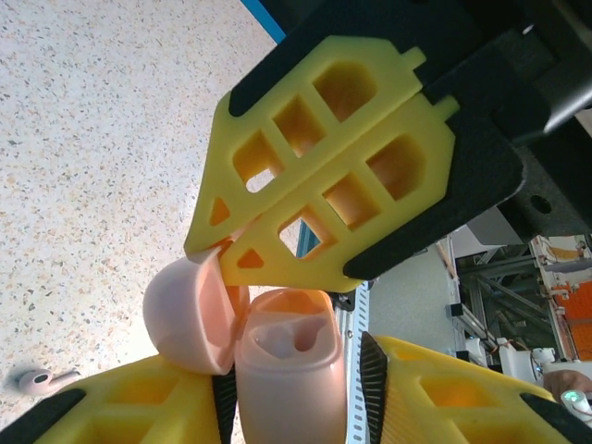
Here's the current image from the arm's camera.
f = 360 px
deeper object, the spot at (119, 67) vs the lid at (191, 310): The spot at (119, 67).
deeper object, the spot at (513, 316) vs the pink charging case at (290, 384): The spot at (513, 316).
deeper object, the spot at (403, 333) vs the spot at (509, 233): The spot at (403, 333).
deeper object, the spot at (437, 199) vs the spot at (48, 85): The spot at (48, 85).
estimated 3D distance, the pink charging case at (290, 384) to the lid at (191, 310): 2 centimeters.
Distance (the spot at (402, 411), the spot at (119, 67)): 36 centimeters.
